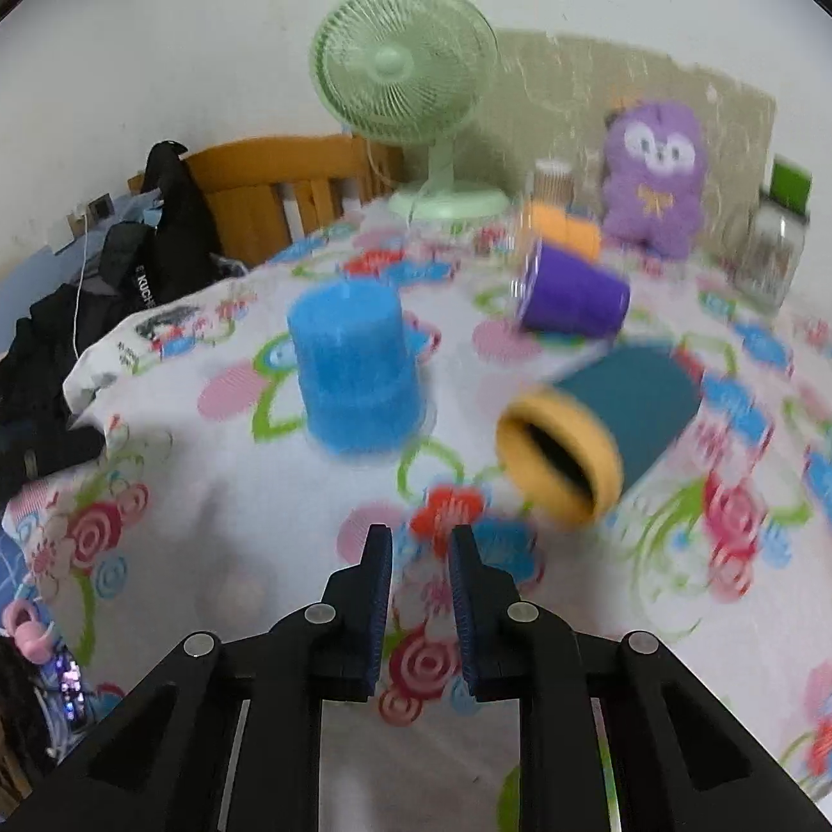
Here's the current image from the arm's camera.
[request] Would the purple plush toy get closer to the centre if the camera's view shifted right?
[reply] Yes
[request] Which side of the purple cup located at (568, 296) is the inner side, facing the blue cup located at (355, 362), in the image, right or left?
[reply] Left
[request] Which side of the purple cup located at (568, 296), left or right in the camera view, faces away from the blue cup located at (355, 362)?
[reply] Right
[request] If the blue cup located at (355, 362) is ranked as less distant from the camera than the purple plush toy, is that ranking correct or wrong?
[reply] Correct
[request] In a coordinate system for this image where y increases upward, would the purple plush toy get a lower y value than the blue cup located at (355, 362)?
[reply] No
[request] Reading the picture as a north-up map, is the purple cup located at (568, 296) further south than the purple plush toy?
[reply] Yes
